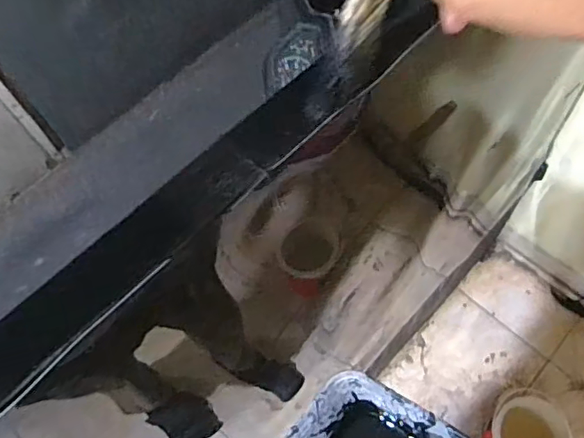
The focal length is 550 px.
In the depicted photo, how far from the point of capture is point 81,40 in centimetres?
190.1

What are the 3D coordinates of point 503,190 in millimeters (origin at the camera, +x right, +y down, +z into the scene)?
(575, -75, 1435)

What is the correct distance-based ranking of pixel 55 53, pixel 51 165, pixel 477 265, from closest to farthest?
pixel 477 265
pixel 55 53
pixel 51 165

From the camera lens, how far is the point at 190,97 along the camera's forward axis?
2.464 metres

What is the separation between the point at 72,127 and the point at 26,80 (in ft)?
0.788

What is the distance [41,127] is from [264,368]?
115.9cm

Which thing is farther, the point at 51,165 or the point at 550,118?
the point at 51,165

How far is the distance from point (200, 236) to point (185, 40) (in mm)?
1322

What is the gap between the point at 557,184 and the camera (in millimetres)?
1370

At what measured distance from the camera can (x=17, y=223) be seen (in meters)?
2.056

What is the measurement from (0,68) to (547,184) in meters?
1.583

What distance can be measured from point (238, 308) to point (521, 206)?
2.757 ft

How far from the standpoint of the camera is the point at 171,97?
2.421m

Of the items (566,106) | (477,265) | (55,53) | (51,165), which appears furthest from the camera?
(51,165)

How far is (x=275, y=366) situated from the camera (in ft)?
4.460

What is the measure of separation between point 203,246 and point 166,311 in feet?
0.559

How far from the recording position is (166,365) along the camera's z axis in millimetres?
1304

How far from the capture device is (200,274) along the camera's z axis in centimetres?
132.6

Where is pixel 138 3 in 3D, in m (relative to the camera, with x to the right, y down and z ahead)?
(-0.537, -0.772, 2.105)

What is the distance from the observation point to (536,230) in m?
1.525

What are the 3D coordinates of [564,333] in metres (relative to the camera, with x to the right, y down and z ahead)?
(0.809, 0.338, 1.540)
